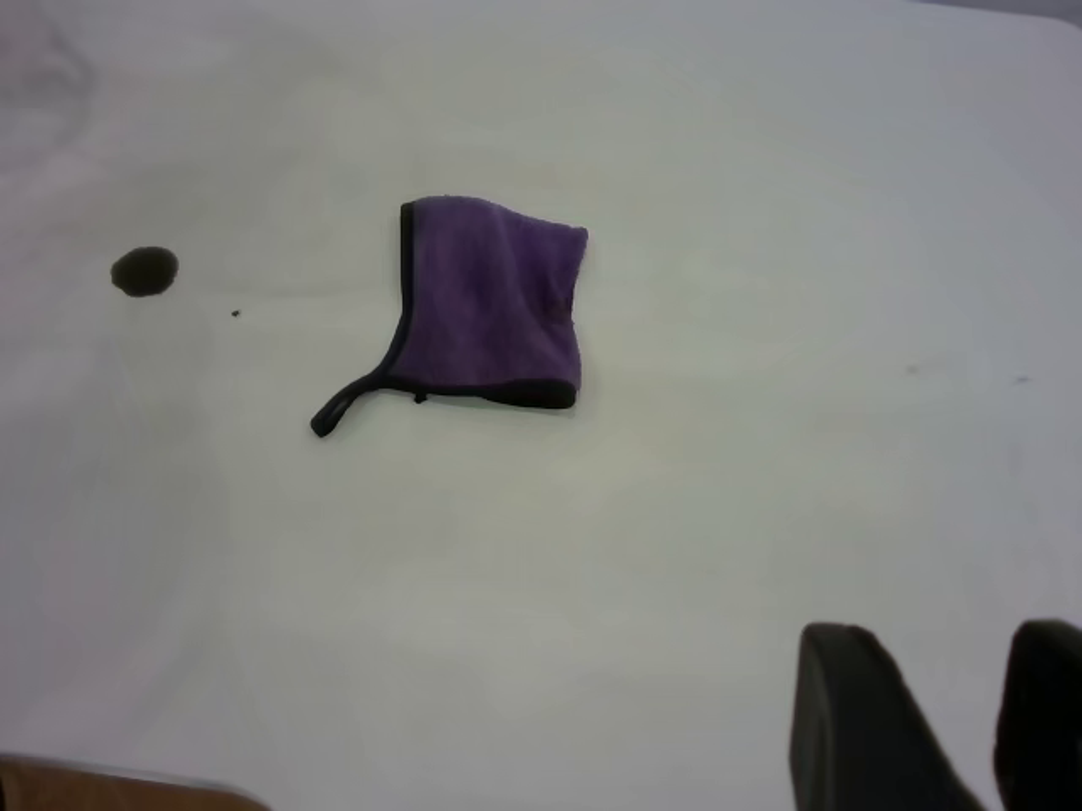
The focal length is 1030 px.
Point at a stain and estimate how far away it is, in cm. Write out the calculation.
Location: (144, 272)
Edge pixels: (110, 272), (178, 272)
Span in the image = 178 − 110 = 68 px
Real span ≈ 3.7 cm
Distance = focal length × real span ÷ span in the image = 1030 × 3.7 ÷ 68 = 56.0 cm
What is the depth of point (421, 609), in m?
0.485
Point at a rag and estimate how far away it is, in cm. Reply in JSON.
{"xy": [492, 304], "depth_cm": 56.9}
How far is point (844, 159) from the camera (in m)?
0.649
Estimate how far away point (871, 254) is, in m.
0.609
